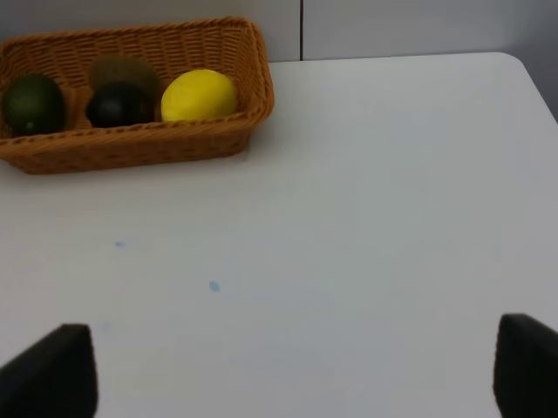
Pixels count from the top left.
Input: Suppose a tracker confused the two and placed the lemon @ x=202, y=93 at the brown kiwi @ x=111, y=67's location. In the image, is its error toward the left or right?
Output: Left
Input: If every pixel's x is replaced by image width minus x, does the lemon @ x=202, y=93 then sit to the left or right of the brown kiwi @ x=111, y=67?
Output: Left
